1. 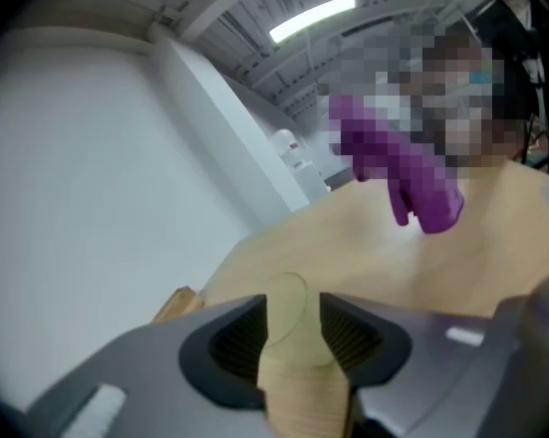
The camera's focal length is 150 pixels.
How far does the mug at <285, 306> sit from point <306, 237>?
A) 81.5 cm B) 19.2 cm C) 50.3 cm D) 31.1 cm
B) 19.2 cm
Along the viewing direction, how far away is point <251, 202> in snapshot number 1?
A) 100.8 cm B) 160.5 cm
A) 100.8 cm
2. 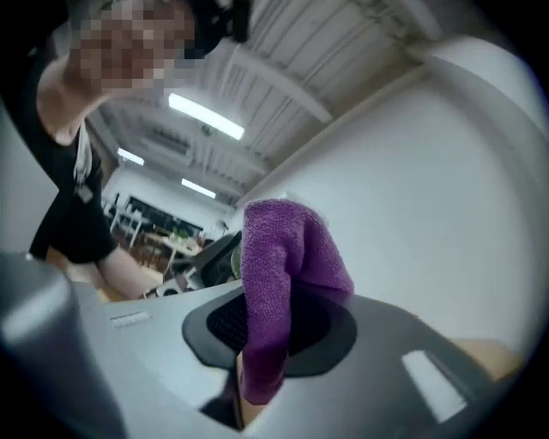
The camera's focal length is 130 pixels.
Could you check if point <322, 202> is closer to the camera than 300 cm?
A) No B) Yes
B) Yes
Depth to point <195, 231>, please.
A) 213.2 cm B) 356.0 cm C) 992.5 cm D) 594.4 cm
B) 356.0 cm
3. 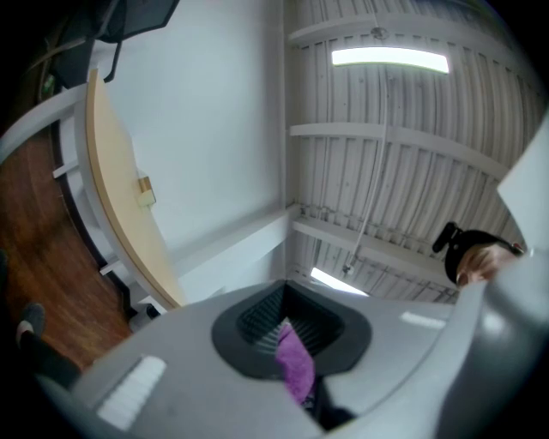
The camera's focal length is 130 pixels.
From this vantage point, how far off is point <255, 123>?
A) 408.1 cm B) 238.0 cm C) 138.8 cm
C) 138.8 cm
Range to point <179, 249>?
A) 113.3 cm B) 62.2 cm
A) 113.3 cm
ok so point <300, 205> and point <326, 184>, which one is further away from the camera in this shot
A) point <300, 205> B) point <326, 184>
A) point <300, 205>
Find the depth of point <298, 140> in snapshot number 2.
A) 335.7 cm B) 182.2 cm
B) 182.2 cm
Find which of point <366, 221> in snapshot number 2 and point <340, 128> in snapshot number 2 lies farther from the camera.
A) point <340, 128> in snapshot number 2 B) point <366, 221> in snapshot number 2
A) point <340, 128> in snapshot number 2
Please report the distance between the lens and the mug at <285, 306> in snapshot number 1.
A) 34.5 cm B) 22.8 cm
B) 22.8 cm
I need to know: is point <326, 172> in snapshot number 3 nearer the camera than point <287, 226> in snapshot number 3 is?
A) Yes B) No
A) Yes
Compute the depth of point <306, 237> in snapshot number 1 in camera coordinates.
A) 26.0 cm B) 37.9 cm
B) 37.9 cm
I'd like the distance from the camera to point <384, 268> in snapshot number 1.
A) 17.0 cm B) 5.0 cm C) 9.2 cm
A) 17.0 cm
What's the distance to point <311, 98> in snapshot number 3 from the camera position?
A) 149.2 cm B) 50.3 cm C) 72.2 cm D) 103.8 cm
A) 149.2 cm
